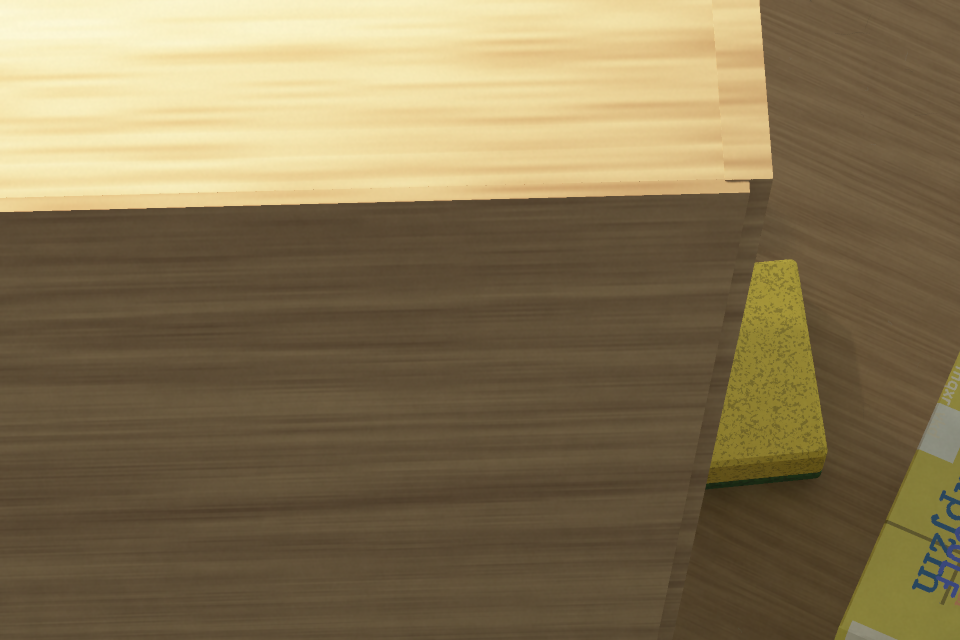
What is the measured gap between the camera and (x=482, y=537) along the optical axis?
1.204 metres

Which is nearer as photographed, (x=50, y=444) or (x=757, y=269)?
(x=50, y=444)

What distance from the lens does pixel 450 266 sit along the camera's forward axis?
39.80 inches

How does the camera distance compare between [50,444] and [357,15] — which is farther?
[50,444]

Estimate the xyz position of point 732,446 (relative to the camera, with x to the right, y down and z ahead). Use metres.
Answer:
(0.102, 0.051, 1.534)

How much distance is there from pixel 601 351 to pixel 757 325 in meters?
0.494

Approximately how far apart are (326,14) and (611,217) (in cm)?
9.2

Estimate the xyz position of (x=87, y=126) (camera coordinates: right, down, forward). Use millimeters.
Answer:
(-101, -50, 979)

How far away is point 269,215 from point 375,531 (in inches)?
9.37

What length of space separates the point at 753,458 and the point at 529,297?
0.514 metres

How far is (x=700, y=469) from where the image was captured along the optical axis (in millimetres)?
1166

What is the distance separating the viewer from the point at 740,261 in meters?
1.024

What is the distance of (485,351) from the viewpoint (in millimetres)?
1065

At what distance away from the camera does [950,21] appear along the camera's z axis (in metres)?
1.645

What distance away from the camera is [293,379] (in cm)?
107.8

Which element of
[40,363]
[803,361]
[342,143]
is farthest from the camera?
[803,361]

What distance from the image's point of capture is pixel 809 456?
153.5cm

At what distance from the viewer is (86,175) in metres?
0.973

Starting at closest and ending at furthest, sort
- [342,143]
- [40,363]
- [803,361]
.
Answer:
[342,143], [40,363], [803,361]

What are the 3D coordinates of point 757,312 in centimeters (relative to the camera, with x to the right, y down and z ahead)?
(11.4, -0.3, 155.8)

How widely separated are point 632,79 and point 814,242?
62.2 centimetres

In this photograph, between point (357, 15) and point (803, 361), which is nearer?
point (357, 15)

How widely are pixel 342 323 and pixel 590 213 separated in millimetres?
93
